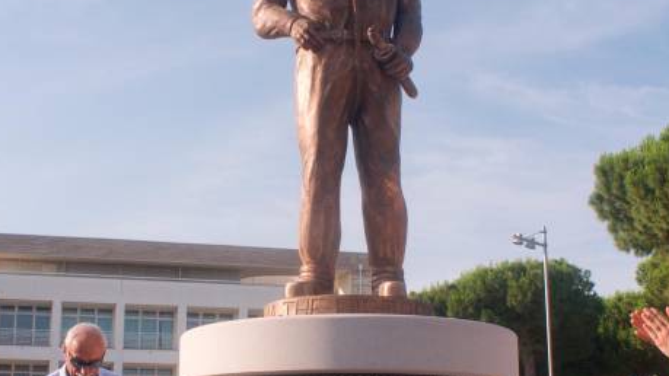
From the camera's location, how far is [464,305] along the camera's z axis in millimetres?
43945

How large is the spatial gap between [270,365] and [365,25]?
2.13m

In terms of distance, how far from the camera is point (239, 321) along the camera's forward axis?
4961mm

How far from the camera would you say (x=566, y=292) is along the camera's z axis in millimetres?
44576

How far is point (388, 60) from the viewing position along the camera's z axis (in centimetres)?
580

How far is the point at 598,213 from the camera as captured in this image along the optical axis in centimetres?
3136

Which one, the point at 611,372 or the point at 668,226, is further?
the point at 611,372

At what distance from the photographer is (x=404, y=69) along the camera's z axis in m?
5.85

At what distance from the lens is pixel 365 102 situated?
590cm

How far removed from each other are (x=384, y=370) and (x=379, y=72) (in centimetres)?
190

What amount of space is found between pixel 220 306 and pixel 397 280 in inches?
1619

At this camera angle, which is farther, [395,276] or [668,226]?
[668,226]

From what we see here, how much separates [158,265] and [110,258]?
96.1 inches

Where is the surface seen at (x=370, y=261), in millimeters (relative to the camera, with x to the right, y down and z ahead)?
(207, 420, 5826)

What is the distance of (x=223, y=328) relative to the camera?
4991 mm

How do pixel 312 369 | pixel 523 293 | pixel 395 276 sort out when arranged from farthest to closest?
pixel 523 293 → pixel 395 276 → pixel 312 369

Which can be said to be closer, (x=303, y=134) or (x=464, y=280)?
(x=303, y=134)

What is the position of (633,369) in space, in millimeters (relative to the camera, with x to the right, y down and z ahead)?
(12718, 7740, 43939)

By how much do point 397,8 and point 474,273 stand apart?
3958cm

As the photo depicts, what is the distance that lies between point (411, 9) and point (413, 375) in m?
2.37

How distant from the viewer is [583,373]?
147ft

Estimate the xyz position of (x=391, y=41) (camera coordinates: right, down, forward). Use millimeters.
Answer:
(331, -857, 6038)

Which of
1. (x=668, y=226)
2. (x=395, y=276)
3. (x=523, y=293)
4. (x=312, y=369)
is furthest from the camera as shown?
(x=523, y=293)
